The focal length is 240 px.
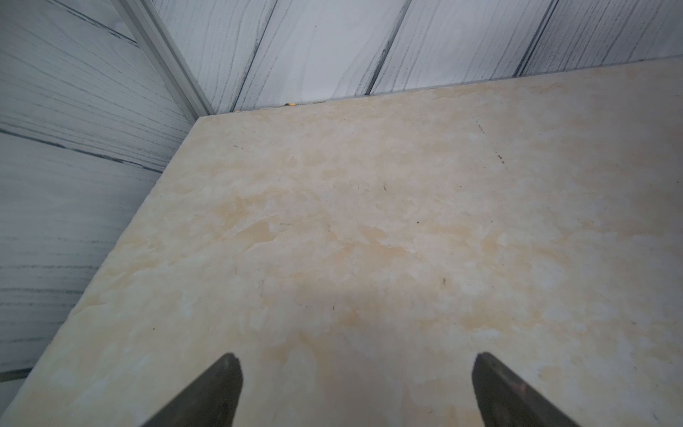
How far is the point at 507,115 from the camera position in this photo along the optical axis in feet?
0.993

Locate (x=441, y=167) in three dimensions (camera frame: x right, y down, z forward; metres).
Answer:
(0.103, -0.052, 0.256)

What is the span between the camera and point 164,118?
0.355 m

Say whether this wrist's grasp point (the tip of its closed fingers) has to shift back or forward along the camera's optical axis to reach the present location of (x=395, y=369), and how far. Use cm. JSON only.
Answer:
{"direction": "forward", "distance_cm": 5.4}

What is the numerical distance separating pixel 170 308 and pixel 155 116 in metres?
0.293

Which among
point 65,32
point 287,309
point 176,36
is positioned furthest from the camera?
point 176,36

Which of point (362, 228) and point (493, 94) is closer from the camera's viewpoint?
point (362, 228)

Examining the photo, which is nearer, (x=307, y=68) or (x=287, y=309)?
(x=287, y=309)

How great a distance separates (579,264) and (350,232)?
7.03 inches

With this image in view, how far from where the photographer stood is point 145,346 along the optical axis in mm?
171

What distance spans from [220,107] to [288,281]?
34.9cm

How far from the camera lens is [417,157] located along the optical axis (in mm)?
269

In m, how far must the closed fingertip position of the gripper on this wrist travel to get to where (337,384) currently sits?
0.068

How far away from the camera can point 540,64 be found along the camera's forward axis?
363 mm

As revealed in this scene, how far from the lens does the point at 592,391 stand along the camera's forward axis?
13.7 centimetres

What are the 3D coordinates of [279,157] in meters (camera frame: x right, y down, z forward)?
(-0.081, -0.071, 0.289)

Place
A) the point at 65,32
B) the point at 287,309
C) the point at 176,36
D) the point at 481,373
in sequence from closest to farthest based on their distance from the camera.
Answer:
the point at 481,373 < the point at 287,309 < the point at 65,32 < the point at 176,36

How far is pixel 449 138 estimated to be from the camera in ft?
0.935

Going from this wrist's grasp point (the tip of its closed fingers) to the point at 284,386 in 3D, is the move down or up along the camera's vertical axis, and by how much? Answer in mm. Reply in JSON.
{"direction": "down", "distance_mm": 47}

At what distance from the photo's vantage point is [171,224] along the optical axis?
0.781 ft

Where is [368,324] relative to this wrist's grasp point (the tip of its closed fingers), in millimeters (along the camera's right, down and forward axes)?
(15, 17, 71)

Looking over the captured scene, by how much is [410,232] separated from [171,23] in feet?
1.338

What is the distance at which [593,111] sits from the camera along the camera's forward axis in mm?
296

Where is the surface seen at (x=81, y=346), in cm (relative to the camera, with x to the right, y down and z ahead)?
(-19.4, 8.6, 17.4)

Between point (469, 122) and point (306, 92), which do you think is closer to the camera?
point (469, 122)

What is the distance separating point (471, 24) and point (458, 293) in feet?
1.167

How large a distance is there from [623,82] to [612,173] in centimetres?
20.7
